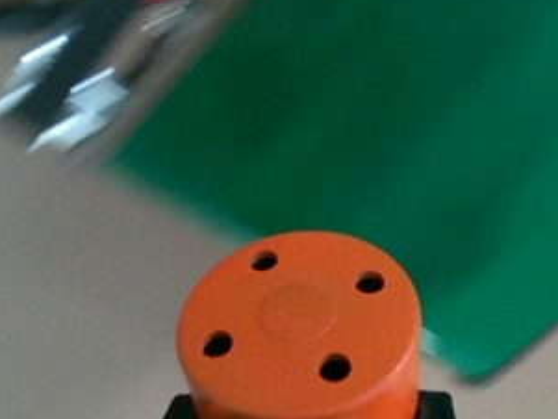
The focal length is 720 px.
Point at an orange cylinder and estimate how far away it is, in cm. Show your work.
Position in the image: (301, 327)
Edge pixels: (199, 414), (414, 414)
Span in the image = 414 − 199 = 215 px
True span ≈ 3.9 cm
Distance = focal length × true span / span in the image = 720 × 3.9 / 215 = 13.1 cm
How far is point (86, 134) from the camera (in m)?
0.178
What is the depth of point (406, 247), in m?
0.212
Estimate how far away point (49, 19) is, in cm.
22.4
